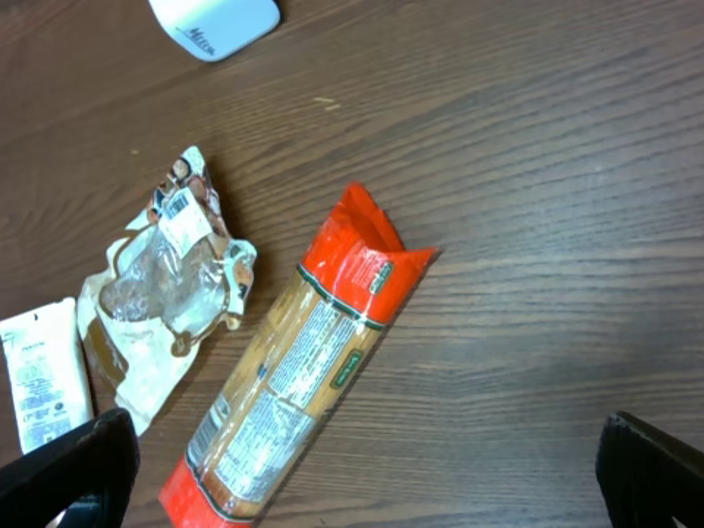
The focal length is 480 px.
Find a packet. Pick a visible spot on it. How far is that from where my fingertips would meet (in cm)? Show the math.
Where the fingertips would meet: pixel (364, 436), depth ≈ 9.5 cm
Packet: pixel (358, 273), depth ≈ 31.8 cm
Forward = object depth - fingertip depth = 31.8 - 9.5 = 22.3 cm
Right of the fingertips ≈ -0.4 cm
Down from the fingertips ≈ -2.7 cm
Distance = sqrt(forward^2 + right^2 + down^2) = sqrt(22.3^2 + (-0.4)^2 + (-2.7)^2) = 22.5 cm
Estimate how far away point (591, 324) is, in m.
0.298
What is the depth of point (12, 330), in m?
0.467
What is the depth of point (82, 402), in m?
0.449
